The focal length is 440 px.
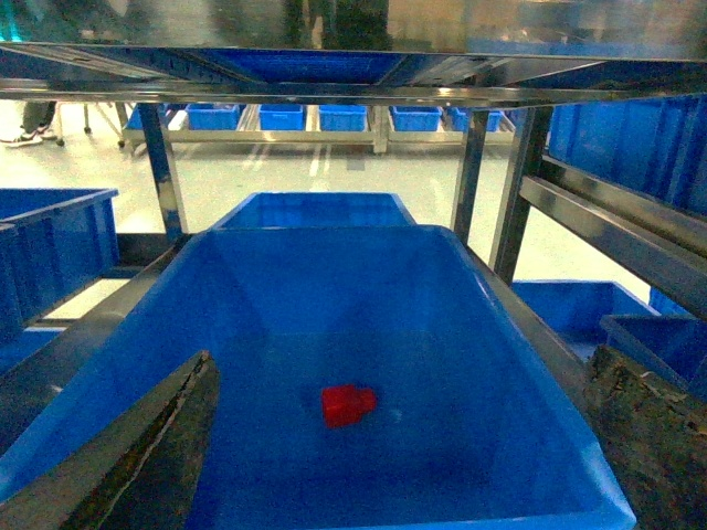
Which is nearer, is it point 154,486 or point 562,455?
point 154,486

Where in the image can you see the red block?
[350,405]

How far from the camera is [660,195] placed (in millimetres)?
631

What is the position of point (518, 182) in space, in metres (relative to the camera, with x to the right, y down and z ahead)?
(0.341, -0.200, 0.949)

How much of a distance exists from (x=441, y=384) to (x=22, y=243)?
26.92 inches

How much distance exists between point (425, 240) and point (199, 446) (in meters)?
0.53

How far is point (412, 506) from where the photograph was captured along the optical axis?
404 millimetres

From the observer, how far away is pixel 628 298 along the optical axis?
122.6 centimetres

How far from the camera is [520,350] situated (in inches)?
13.08

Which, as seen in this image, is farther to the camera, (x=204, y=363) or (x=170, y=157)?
(x=170, y=157)

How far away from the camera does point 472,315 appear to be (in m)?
0.45

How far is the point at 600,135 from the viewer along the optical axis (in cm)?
79.3

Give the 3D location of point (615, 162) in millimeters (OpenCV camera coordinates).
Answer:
(435, -192, 748)

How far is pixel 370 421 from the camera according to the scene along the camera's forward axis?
49.4 cm

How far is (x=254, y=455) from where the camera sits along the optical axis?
1.481 ft

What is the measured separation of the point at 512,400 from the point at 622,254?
0.41 metres

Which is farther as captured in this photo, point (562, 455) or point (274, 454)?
point (274, 454)

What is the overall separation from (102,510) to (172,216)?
1037 mm

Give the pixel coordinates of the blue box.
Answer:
(277, 277)
